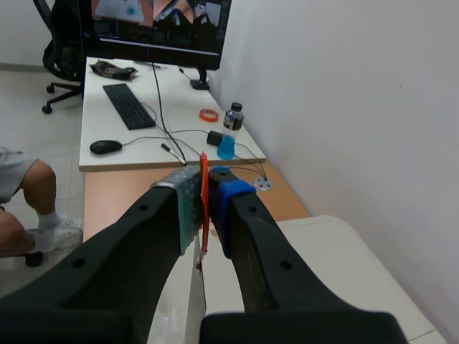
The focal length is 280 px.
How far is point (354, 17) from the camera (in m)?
0.728
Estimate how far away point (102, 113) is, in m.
1.152
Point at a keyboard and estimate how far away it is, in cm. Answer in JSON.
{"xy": [133, 112], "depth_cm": 118.1}
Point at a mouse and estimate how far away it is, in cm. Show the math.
Pixel: (102, 147)
Endpoints: (90, 147), (122, 147)
Apparent span = 122 - 90 = 32 px
Actual span: about 10.3 cm
Distance from the camera = focal length * actual span / apparent span = 280 * 10.3 / 32 = 90.1 cm
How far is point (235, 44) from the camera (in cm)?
135.9
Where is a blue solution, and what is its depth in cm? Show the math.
Pixel: (225, 150)
Endpoints: (226, 135), (226, 159)
Apparent span = 159 - 135 = 24 px
Actual span: about 9.5 cm
Distance from the camera = focal length * actual span / apparent span = 280 * 9.5 / 24 = 110.8 cm
